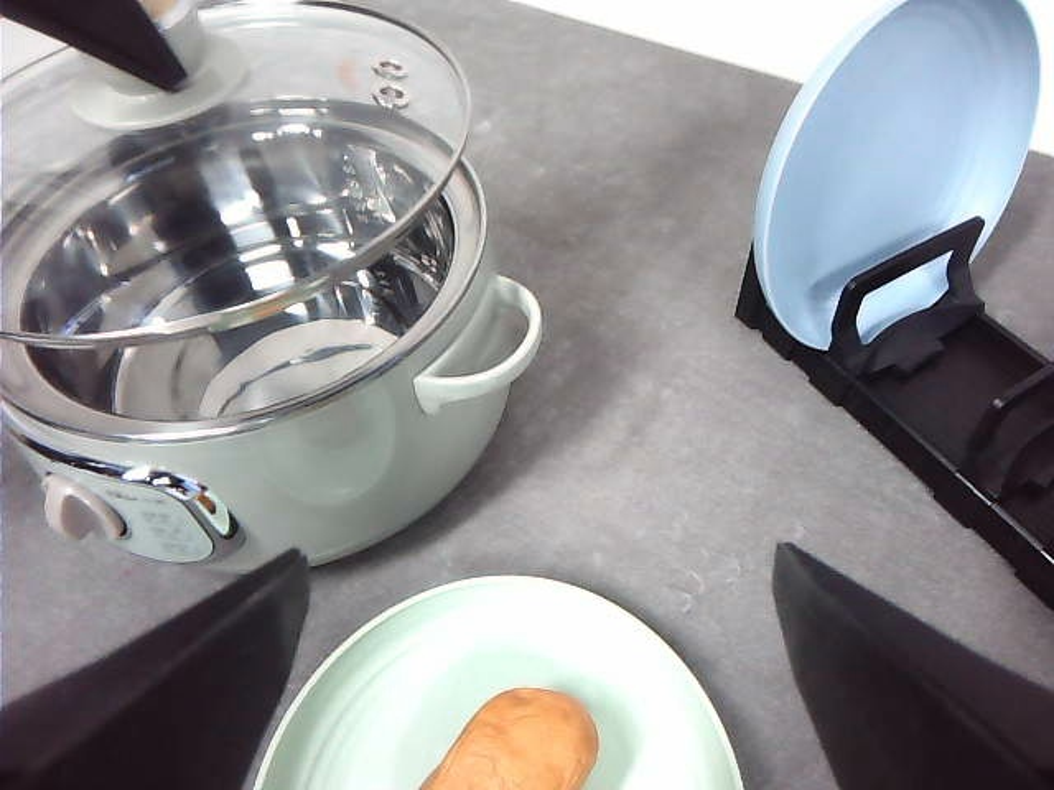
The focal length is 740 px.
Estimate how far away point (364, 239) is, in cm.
44.4
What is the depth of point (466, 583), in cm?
35.9
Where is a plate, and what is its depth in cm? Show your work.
Pixel: (374, 720)
Opposite edges: (308, 683), (697, 683)
Size in the image = 697 - 308 = 389 px
True size ≈ 17.1 cm
Depth = focal length * true size / size in the image = 740 * 17.1 / 389 = 32.5 cm
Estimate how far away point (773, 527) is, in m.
0.40
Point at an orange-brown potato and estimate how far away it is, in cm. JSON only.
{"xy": [532, 739], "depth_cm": 28.6}
